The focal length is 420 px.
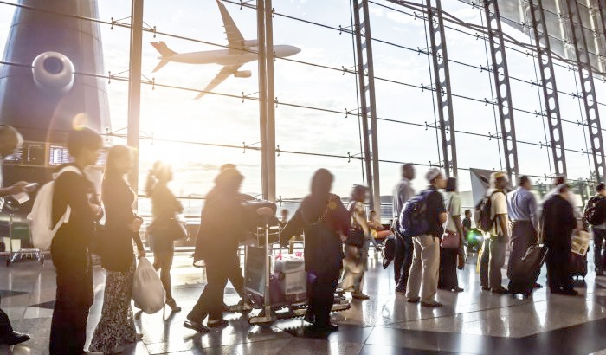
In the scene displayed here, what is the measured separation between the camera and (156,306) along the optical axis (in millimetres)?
2479

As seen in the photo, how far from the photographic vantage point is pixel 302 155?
8305 mm

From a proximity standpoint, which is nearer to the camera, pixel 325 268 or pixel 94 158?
pixel 94 158

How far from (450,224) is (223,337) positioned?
2.90 metres

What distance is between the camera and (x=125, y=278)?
7.91 ft

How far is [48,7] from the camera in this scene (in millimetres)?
6961

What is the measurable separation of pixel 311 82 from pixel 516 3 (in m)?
8.56

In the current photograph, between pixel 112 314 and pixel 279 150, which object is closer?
pixel 112 314

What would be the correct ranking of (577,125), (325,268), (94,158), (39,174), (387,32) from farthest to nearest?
(577,125) > (387,32) > (39,174) > (325,268) > (94,158)

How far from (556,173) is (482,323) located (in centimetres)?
1145

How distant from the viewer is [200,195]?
23.8ft

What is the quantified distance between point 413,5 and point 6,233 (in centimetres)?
985

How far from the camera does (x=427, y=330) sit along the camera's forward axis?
2934mm

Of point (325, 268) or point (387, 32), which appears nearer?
point (325, 268)

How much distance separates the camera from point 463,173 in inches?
423

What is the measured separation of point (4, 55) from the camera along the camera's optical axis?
6.85m

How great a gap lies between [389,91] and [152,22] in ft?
17.5

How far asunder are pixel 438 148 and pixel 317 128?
3.56 m

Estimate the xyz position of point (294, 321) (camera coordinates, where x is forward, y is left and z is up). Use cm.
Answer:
(319, 6, -109)

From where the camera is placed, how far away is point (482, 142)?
11.2 meters

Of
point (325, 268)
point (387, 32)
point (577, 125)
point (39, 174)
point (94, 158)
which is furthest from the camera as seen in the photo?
point (577, 125)

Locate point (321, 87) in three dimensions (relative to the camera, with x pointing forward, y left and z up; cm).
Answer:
(886, -39, 189)

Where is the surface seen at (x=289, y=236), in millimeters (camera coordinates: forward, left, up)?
(3027, 97, -427)
